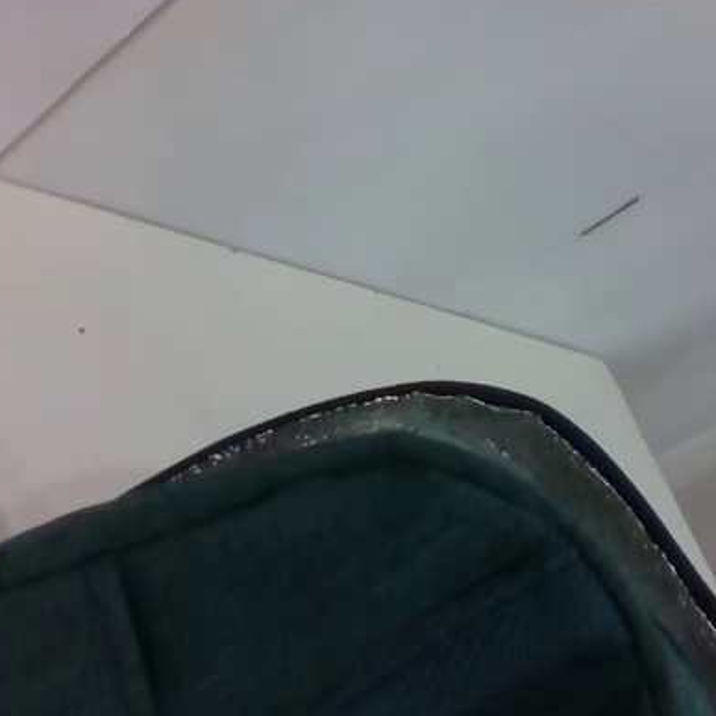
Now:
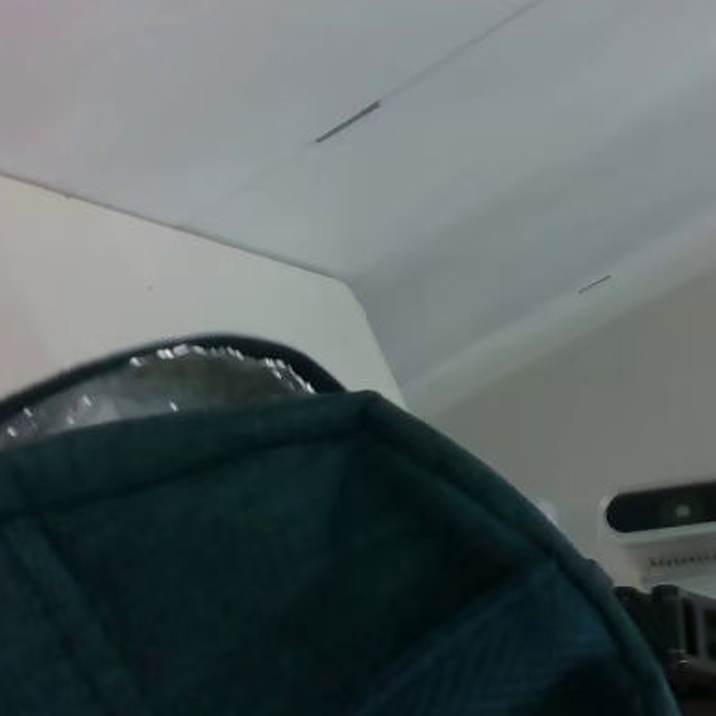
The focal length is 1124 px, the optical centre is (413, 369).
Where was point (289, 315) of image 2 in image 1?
[555, 390]
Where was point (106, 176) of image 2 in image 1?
[408, 274]
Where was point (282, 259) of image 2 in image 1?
[547, 340]
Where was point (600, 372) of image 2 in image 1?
out of view
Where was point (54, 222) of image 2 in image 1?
[368, 314]
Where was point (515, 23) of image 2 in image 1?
out of view
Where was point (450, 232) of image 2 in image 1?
[703, 309]
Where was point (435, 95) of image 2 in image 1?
[692, 188]
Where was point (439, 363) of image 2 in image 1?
[690, 436]
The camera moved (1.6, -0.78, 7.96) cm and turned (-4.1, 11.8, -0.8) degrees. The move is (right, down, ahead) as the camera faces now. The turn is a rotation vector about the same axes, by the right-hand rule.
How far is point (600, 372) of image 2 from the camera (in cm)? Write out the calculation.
Match in image 1: out of view, so can't triangulate
Depth ~ 144.1 cm
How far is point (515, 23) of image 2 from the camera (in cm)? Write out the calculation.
Match in image 1: out of view, so can't triangulate
Depth ~ 58.9 cm
